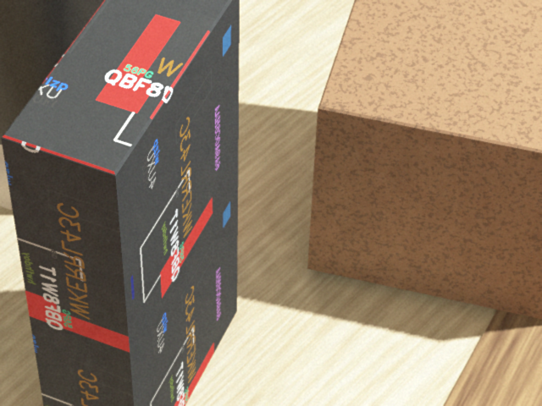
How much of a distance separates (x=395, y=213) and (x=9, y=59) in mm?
158

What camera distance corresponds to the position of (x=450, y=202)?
1.892ft

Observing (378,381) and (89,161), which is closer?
(89,161)

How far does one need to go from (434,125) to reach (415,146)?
0.040 feet

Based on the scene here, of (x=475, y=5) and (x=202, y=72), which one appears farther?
(x=475, y=5)

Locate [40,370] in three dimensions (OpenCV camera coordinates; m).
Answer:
(-0.079, 0.058, 0.530)

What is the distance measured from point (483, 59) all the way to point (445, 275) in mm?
89

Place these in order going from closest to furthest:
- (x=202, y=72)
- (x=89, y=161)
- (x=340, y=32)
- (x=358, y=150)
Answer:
(x=89, y=161)
(x=202, y=72)
(x=358, y=150)
(x=340, y=32)

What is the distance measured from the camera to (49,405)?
0.544m

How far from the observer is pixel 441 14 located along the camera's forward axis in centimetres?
59.2

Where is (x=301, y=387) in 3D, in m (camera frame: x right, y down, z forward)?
(0.012, 0.071, 0.593)

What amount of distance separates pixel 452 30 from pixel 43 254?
0.195m

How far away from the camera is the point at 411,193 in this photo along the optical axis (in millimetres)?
579

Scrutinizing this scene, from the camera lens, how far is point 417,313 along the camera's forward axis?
618 millimetres

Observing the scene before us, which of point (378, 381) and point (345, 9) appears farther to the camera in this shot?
point (345, 9)

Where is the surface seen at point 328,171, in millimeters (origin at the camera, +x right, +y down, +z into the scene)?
(22, -12, 581)

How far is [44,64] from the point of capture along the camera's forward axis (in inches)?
22.93

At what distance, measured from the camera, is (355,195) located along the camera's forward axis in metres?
0.588

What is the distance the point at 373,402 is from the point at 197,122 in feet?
0.508

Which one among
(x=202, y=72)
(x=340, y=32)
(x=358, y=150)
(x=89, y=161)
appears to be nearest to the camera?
(x=89, y=161)

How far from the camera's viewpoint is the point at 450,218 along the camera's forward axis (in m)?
0.583

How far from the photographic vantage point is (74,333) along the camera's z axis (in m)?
0.503
